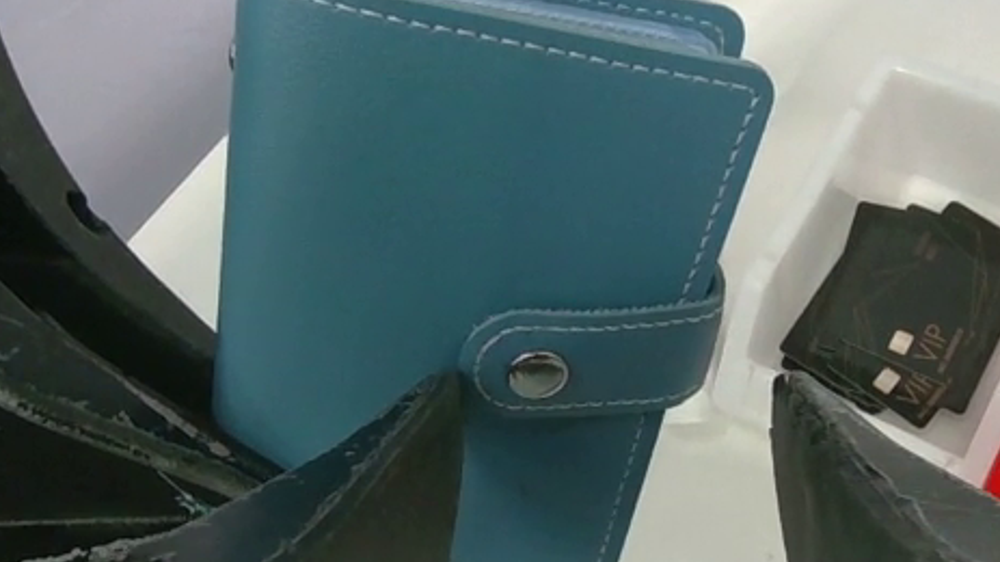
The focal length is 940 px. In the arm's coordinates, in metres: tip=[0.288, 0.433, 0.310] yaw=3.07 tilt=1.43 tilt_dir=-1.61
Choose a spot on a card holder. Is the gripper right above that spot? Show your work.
Card holder: at (497, 128)
Spot straight below the gripper: (614, 389)
Error right in the image ≈ -0.008 m
Error up in the image ≈ 0.022 m
Image right, in the arm's axes = (cos(yaw), sin(yaw)) = (cos(3.07), sin(3.07)) = (-0.997, 0.072)
Image up, in the arm's axes = (-sin(yaw), cos(yaw)) = (-0.072, -0.997)
Move = error right * image right + error up * image up = -0.008 * (-0.997, 0.072) + 0.022 * (-0.072, -0.997) = (0.006, -0.023) m
Target = tip + move = (0.288, 0.433) + (0.006, -0.023) = (0.294, 0.410) m
Distance to move = sqrt(0.006^2 + (-0.023)^2) = 0.024 m
Lined up (within 0.02 m)? 0.024 >= 0.02, so no
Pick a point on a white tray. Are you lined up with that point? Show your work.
White tray: at (942, 139)
Spot straight below the gripper: (614, 389)
Error right in the image ≈ 0.113 m
Error up in the image ≈ 0.235 m
Image right, in the arm's axes = (cos(yaw), sin(yaw)) = (cos(3.07), sin(3.07)) = (-0.997, 0.072)
Image up, in the arm's axes = (-sin(yaw), cos(yaw)) = (-0.072, -0.997)
Move = error right * image right + error up * image up = 0.113 * (-0.997, 0.072) + 0.235 * (-0.072, -0.997) = (-0.130, -0.226) m
Target = tip + move = (0.288, 0.433) + (-0.130, -0.226) = (0.158, 0.207) m
Distance to move = sqrt((-0.130)^2 + (-0.226)^2) = 0.261 m
Lined up (within 0.02 m)? 0.261 >= 0.02, so no
